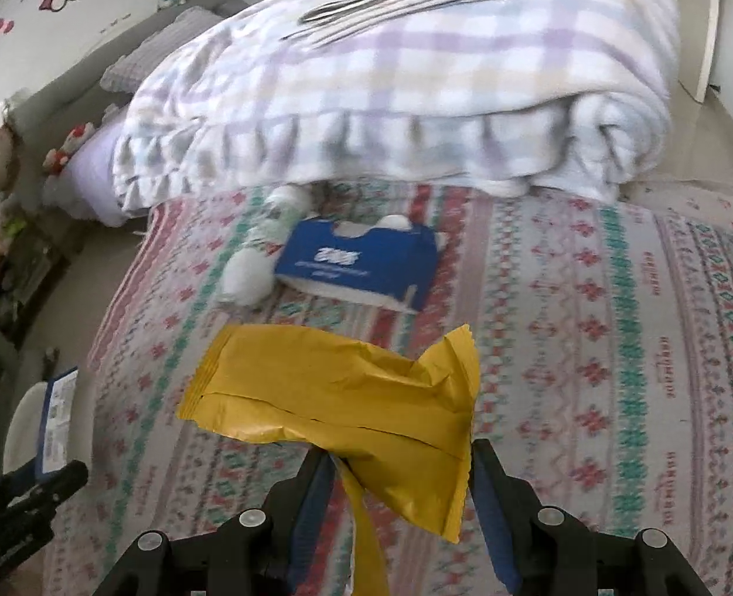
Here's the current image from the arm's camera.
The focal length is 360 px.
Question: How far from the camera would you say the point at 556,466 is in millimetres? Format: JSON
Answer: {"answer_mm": 140}

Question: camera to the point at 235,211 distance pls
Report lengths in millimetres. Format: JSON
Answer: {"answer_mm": 332}

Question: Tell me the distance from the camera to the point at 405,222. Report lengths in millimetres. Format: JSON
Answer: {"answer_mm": 259}

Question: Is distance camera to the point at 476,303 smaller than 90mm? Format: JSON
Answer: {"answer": false}

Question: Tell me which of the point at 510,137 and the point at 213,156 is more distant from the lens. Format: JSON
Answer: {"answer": "point at 213,156"}

